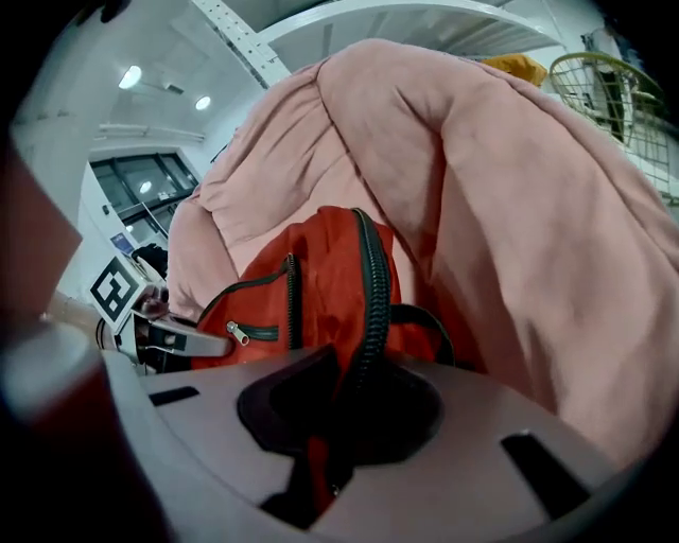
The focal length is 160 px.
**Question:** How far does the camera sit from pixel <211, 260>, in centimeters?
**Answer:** 30.0 cm

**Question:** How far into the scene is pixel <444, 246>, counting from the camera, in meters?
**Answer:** 0.128 m

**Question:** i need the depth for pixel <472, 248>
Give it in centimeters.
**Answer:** 8.6 cm

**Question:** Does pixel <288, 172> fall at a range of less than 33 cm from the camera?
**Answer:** Yes

